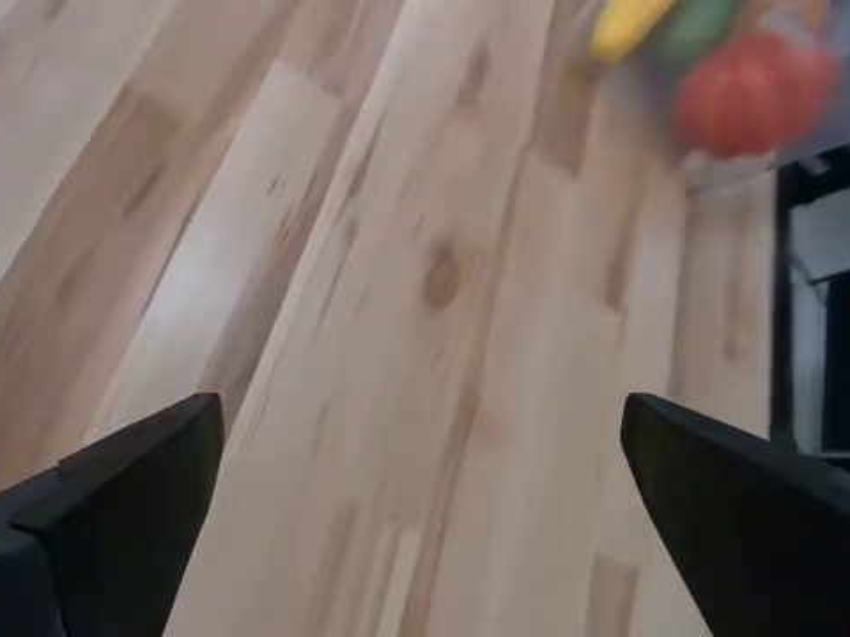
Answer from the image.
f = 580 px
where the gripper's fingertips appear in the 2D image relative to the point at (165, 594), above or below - Above
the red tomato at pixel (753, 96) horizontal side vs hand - Right
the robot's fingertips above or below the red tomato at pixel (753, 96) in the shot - Below
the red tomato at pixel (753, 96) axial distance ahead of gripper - 250 millimeters
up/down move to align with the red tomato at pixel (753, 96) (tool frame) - Up 67 millimeters
